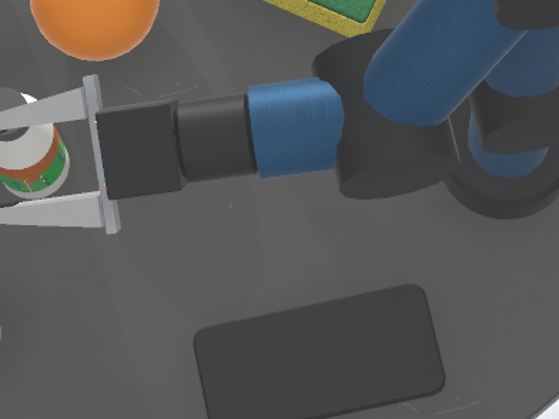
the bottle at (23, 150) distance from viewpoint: 1131 mm
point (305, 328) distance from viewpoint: 1166 mm
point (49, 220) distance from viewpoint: 998 mm
